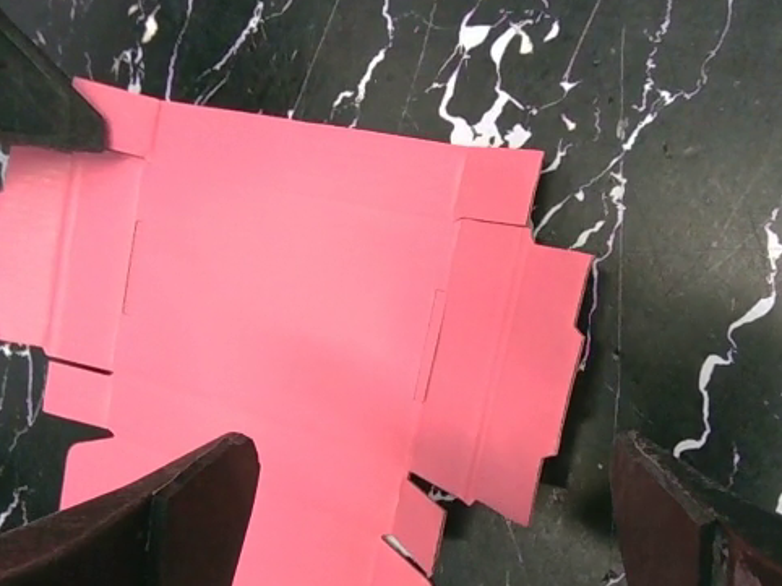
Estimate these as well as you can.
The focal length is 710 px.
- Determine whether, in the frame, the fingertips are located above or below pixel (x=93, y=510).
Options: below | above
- above
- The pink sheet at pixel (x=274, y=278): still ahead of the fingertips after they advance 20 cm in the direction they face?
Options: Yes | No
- No
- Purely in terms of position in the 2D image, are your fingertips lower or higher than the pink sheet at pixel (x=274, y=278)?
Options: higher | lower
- lower
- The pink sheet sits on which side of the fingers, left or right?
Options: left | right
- left
